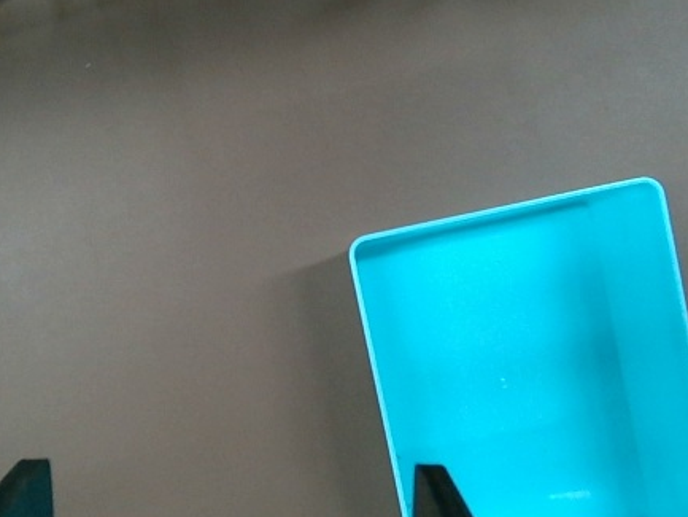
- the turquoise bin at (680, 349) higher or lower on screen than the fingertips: higher
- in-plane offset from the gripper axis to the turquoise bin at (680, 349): right: 32.2 cm, down: 4.9 cm
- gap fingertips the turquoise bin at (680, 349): 44.1 cm
